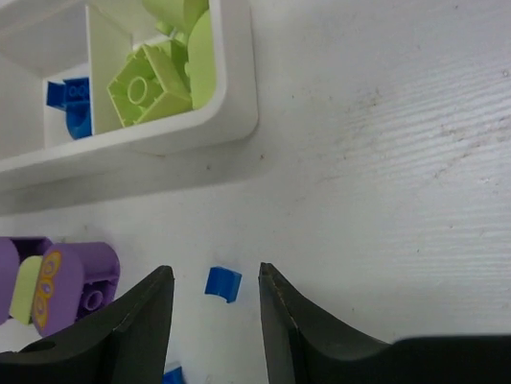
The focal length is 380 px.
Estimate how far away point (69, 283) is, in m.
0.225
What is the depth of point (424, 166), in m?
0.170
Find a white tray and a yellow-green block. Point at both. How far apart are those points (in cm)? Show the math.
White tray: at (30, 48), depth ≈ 24.7 cm
Yellow-green block: at (28, 276), depth ≈ 24.2 cm
Difference in the image plane ≈ 14.9 cm
Depth difference = 24.7 − 24.2 = 0.5 cm
Total distance = √(difference in the image plane² + depth difference²) = √(14.9² + 0.5²) = 14.9 cm
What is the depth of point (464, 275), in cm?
16.3
